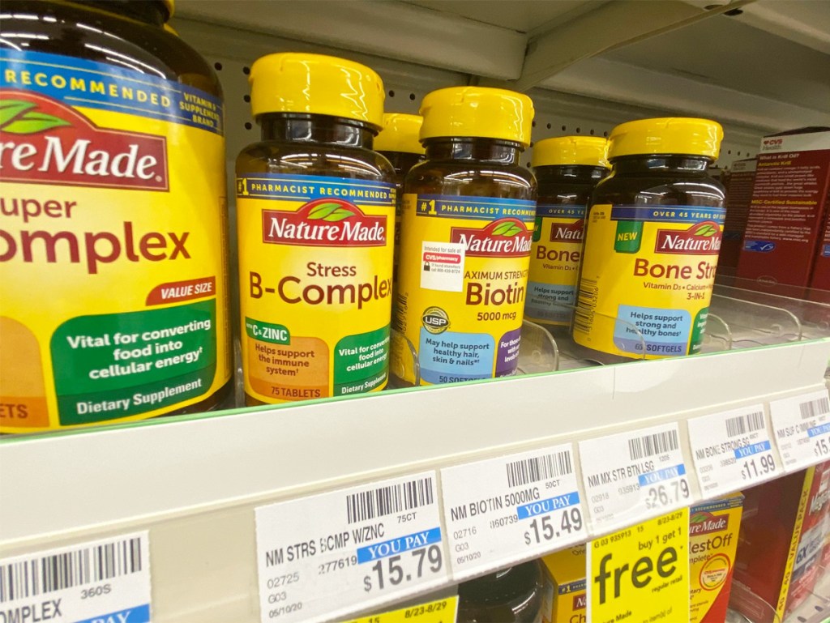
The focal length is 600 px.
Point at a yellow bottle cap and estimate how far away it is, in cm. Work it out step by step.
Location: (316, 87)
Endpoints: (248, 78), (384, 96)
Span in pixels = sqrt((384 - 248)**2 + (96 - 78)**2) = 137 px
True span ~ 4.5 cm
Distance from the camera = focal length * true span / span in pixels = 600 * 4.5 / 137 = 19.7 cm
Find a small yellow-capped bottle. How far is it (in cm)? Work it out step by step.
Location: (314, 232)
Endpoints: (314, 396), (316, 56)
Span in pixels = sqrt((316 - 314)**2 + (396 - 56)**2) = 340 px
True span ~ 11.5 cm
Distance from the camera = focal length * true span / span in pixels = 600 * 11.5 / 340 = 20.3 cm
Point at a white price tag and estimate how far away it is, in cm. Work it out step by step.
Location: (511, 509)
Endpoints: (447, 535), (575, 482)
Span in pixels = sqrt((575 - 447)**2 + (535 - 482)**2) = 139 px
True span ~ 4.8 cm
Distance from the camera = focal length * true span / span in pixels = 600 * 4.8 / 139 = 20.7 cm
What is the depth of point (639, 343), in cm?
27.8
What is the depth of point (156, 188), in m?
0.170
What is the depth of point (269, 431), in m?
0.176
